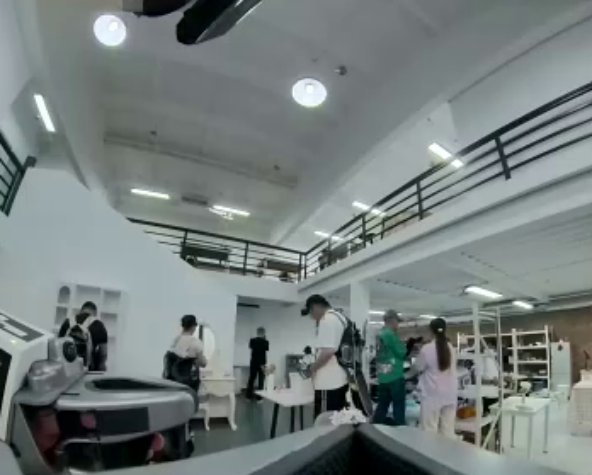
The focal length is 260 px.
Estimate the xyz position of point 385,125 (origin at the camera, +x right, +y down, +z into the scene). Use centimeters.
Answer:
(149.1, -206.6, 438.7)

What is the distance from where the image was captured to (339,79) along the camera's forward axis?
15.073ft

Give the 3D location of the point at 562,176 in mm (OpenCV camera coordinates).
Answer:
(2114, -666, 1451)

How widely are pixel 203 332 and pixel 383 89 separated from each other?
17.028 ft

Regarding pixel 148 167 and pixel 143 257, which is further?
pixel 148 167

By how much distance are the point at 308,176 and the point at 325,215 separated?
149.7cm

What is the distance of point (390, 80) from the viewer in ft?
14.230

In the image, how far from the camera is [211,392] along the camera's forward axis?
3.290 m

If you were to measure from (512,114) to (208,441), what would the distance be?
549.1 cm

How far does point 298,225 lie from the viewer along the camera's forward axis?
25.308ft

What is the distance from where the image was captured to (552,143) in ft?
5.875

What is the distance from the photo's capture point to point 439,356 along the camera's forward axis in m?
1.920

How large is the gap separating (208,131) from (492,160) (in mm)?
5774

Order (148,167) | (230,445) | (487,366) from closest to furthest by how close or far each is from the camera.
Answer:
(487,366), (230,445), (148,167)

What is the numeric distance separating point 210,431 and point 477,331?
3.661 meters

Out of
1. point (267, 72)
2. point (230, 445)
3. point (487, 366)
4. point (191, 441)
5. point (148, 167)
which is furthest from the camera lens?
point (148, 167)

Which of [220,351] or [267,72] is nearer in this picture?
[220,351]

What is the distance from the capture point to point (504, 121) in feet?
8.111

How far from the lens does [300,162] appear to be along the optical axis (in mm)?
6761

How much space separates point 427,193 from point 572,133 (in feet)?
6.563

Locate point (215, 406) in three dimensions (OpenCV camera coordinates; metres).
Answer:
(-1.307, 2.363, 3.278)

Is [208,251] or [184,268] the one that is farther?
[208,251]

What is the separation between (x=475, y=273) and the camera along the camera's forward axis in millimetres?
3366
